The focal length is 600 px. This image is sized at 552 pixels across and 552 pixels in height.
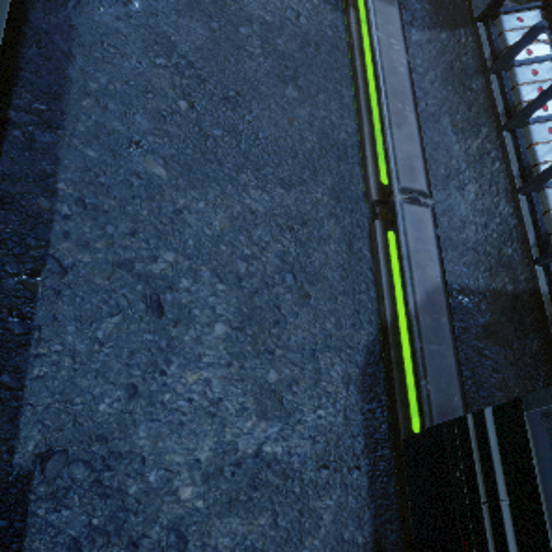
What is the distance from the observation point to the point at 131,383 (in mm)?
6882

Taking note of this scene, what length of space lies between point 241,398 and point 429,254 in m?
3.16

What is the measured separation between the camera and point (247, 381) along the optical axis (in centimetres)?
732

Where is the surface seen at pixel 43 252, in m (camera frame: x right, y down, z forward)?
(-2.44, -0.29, 7.07)

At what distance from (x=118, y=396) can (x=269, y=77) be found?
518 centimetres

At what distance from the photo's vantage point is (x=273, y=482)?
23.0 ft

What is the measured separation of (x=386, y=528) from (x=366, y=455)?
33.6 inches

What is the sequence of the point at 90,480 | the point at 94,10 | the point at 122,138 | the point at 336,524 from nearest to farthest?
1. the point at 90,480
2. the point at 336,524
3. the point at 122,138
4. the point at 94,10

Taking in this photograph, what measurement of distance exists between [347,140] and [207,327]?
3861 mm

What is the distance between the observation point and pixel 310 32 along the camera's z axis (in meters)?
9.92

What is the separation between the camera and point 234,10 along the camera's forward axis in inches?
372

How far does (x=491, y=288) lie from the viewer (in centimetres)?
859

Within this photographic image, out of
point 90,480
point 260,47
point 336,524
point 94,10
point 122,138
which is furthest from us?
point 260,47

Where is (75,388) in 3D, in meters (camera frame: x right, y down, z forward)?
(-1.96, 1.12, 6.68)

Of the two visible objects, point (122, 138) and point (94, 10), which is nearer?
point (122, 138)

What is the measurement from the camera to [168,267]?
24.6 feet

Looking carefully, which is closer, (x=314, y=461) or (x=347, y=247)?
(x=314, y=461)

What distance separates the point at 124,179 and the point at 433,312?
427cm

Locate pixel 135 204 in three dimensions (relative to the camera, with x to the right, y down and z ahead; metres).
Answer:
(-1.64, -0.90, 7.65)

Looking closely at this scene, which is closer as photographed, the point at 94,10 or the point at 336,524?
the point at 336,524

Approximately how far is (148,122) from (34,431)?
397 cm

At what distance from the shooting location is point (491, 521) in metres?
4.82

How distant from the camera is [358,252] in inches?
338
